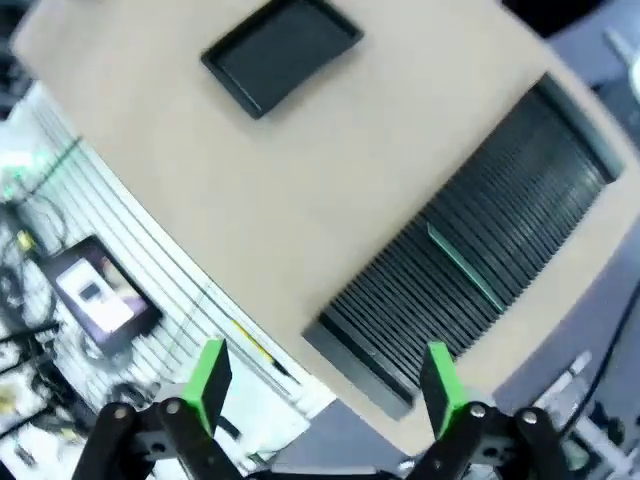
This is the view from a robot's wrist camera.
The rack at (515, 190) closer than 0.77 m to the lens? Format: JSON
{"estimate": true}
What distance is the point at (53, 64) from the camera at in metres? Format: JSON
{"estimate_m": 0.492}
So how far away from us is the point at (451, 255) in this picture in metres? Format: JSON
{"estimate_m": 0.430}
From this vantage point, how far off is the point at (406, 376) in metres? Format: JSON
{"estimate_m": 0.445}
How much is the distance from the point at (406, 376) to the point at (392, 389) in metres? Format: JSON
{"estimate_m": 0.030}
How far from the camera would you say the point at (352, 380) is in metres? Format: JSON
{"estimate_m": 0.430}
